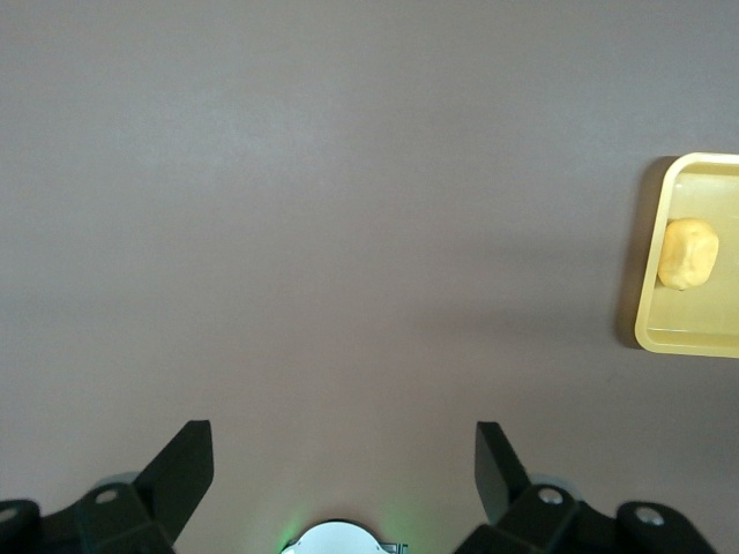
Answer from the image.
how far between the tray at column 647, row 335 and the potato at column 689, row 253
118 mm
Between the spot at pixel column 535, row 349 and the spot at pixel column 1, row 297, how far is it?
769 mm
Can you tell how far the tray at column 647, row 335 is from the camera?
596 mm
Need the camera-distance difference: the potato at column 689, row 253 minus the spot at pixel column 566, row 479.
-103 mm
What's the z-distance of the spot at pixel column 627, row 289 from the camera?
603 mm
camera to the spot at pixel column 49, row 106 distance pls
588 mm
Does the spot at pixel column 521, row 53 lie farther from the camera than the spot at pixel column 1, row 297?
no
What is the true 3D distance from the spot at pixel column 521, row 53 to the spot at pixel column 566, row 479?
595 mm
